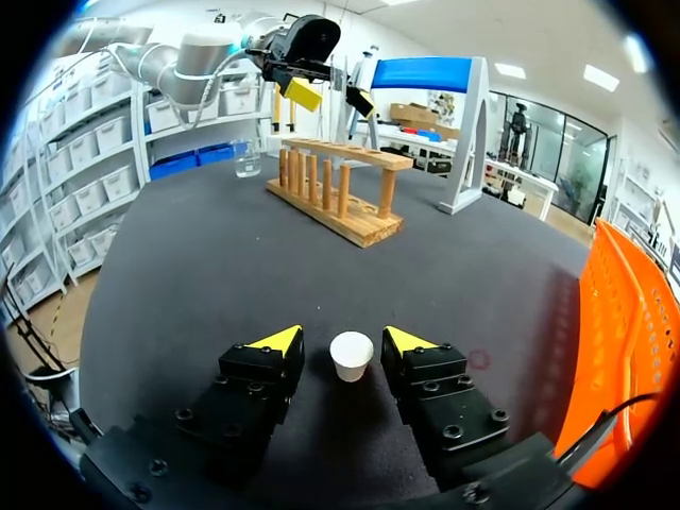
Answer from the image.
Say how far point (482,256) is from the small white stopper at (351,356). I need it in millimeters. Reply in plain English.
The distance from point (482,256) to the small white stopper at (351,356) is 199 mm.
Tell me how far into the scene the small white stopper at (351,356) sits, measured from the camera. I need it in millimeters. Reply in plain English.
Seen from the camera, the small white stopper at (351,356) lies at a depth of 98 mm.
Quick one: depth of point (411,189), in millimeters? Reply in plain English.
The estimated depth of point (411,189) from the camera is 396 mm.
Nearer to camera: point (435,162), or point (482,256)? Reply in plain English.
Between point (435,162) and point (482,256), the one closer to the camera is point (482,256).
